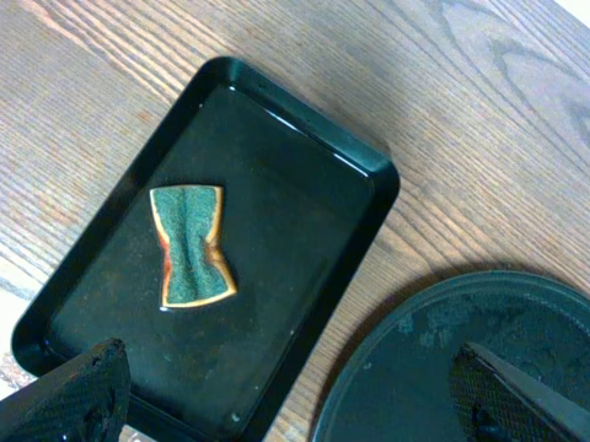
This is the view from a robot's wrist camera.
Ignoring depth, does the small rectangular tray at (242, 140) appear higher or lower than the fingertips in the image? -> higher
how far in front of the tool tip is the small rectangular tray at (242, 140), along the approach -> roughly 11 in
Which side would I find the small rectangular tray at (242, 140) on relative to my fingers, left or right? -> left
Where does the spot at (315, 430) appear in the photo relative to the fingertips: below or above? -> below
